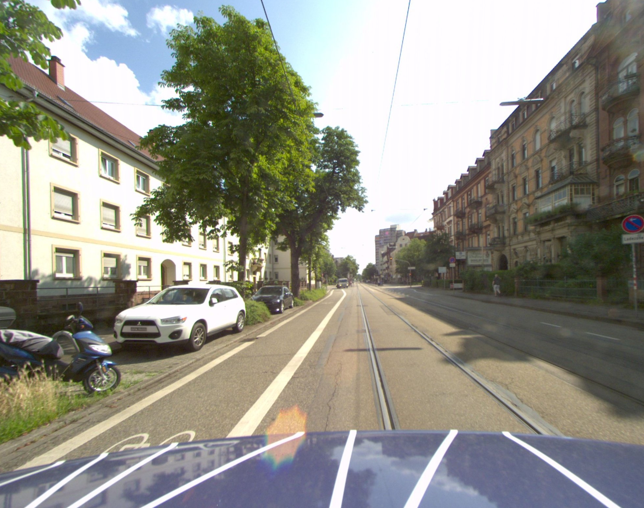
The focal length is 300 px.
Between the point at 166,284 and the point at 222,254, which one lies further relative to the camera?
the point at 222,254

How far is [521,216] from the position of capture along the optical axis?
29.6 metres

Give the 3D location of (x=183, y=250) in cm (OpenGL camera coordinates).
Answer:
(-1149, 17, -2675)

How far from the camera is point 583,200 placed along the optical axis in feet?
65.0

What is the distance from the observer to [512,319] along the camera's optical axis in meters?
10.6

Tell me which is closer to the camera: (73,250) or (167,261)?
(73,250)

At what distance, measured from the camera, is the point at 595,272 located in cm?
1345

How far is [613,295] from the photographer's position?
1314cm

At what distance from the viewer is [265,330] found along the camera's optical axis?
37.6 feet

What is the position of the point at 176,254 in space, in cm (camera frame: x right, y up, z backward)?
(-1159, -14, -2571)

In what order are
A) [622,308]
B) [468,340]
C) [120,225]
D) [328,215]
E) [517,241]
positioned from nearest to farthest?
[468,340] < [622,308] < [120,225] < [328,215] < [517,241]

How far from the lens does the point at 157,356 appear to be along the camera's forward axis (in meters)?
7.55

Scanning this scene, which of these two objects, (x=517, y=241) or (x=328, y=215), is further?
(x=517, y=241)

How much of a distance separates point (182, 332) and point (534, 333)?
9.37 metres

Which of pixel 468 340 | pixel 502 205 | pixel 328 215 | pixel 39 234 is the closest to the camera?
pixel 468 340

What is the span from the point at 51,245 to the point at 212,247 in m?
16.1

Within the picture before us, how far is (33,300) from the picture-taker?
8.81 m

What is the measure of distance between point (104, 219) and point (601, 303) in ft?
88.0

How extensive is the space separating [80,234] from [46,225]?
1.73 metres

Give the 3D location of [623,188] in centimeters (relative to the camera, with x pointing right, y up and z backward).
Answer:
(1992, 437, -1802)

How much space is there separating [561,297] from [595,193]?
1026 cm

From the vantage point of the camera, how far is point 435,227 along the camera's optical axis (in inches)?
2472

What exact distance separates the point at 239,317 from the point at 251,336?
0.77 metres
